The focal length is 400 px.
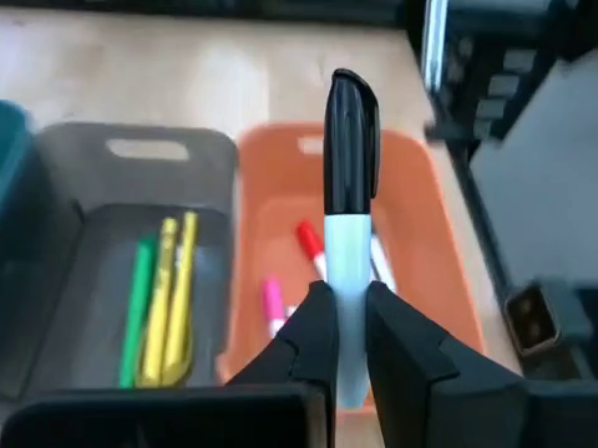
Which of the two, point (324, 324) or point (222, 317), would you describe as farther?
point (222, 317)

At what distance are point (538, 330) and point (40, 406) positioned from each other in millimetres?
310

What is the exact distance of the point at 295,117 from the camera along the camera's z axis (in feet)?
1.43

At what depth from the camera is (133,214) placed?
0.34 meters

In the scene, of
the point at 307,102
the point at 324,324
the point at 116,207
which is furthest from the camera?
the point at 307,102

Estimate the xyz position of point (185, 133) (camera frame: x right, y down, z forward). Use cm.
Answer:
(-8.2, -6.5, 29.2)

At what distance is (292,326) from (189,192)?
276mm

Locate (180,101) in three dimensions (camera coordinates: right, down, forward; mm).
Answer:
(-127, -131, 434)

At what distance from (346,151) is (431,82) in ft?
1.48

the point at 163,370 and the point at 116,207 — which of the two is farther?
the point at 116,207

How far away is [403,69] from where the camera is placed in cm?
50.9

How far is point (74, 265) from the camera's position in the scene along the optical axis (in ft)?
1.02

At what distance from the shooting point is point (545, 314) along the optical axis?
0.27 meters

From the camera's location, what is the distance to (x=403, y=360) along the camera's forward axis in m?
0.07

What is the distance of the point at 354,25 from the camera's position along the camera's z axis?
56.2 cm

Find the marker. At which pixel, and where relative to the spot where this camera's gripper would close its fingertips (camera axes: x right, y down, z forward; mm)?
(349, 237), offset (0, -17, -12)

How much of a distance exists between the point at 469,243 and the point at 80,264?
1.055 ft

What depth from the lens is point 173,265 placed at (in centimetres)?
31.0
